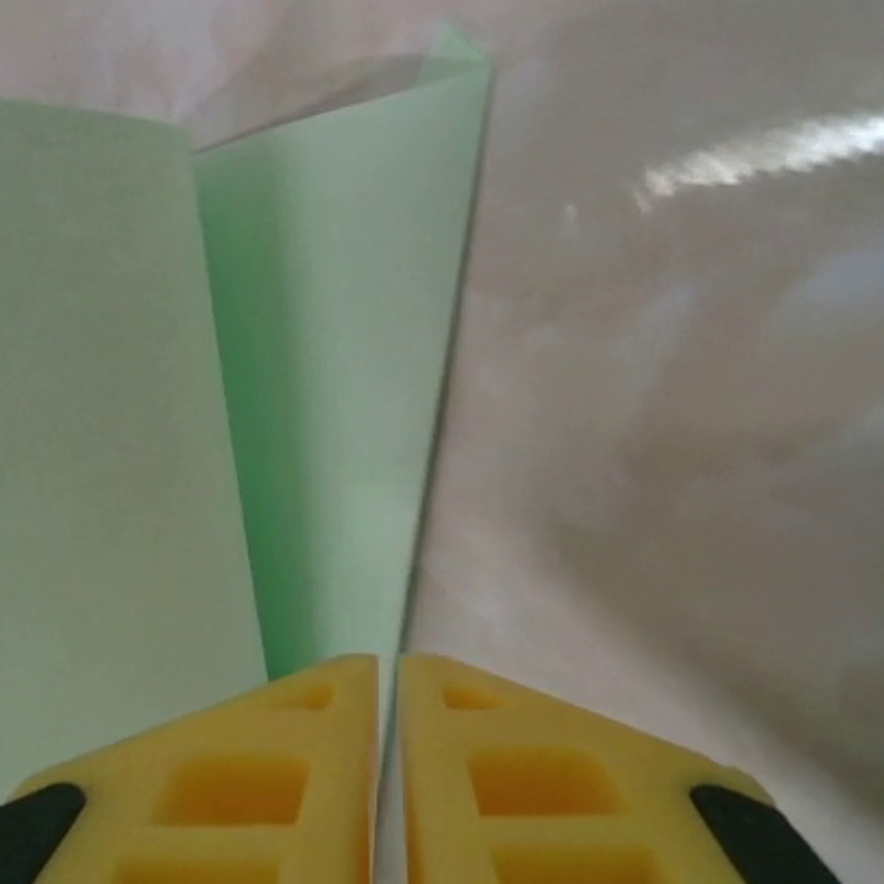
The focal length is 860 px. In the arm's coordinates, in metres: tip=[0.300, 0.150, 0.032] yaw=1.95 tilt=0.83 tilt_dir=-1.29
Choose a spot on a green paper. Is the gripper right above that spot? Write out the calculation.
Green paper: pixel (334, 214)
Going straight down, the gripper lands at: (522, 606)
Offset right in the picture ≈ -0.030 m
Offset up in the picture ≈ 0.045 m
Picture right, in the arm's axes = (cos(yaw), sin(yaw)) = (cos(1.95), sin(1.95)) = (-0.370, 0.929)
Picture up, in the arm's axes = (-sin(yaw), cos(yaw)) = (-0.929, -0.370)
Move = offset right × picture right + offset up × picture up = -0.030 × (-0.370, 0.929) + 0.045 × (-0.929, -0.370) = (-0.031, -0.045) m
Goal = tip + move = (0.300, 0.150) + (-0.031, -0.045) = (0.269, 0.105) m
Distance to move = √((-0.031)² + (-0.045)²) = 0.055 m
Lined up (within 0.02 m)? 0.055 ≥ 0.02, so no
